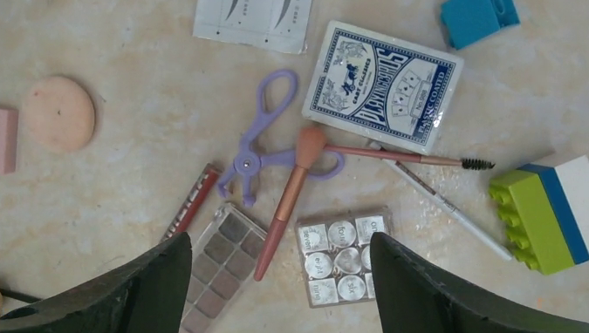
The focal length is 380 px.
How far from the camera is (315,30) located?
0.269m

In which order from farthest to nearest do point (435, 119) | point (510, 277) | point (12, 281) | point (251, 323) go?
point (12, 281) → point (251, 323) → point (510, 277) → point (435, 119)

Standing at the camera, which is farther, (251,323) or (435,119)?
(251,323)

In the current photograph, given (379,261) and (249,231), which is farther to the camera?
(249,231)

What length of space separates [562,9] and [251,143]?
0.223 metres

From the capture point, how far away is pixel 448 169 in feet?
0.877

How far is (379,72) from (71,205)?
0.854 ft

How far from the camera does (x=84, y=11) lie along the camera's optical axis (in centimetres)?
28.8

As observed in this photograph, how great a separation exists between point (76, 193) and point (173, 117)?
10.5 cm

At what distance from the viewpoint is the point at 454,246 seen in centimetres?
27.1

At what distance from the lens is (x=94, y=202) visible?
301mm

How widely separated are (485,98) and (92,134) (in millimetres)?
292

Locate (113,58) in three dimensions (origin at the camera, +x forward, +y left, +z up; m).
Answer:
(0.289, 0.138, 0.082)

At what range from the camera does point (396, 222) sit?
27.4 centimetres

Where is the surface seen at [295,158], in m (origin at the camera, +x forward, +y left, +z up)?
(0.261, -0.001, 0.005)

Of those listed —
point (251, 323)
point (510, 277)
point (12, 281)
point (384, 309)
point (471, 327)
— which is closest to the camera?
point (471, 327)

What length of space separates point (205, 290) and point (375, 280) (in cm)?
19.3

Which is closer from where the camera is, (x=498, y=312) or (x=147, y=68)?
(x=498, y=312)

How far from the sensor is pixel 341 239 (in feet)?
0.881

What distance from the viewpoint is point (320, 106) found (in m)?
0.255

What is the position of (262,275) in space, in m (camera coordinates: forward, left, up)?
(0.271, 0.024, -0.079)

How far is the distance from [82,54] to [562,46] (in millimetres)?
342

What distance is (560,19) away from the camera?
251 mm
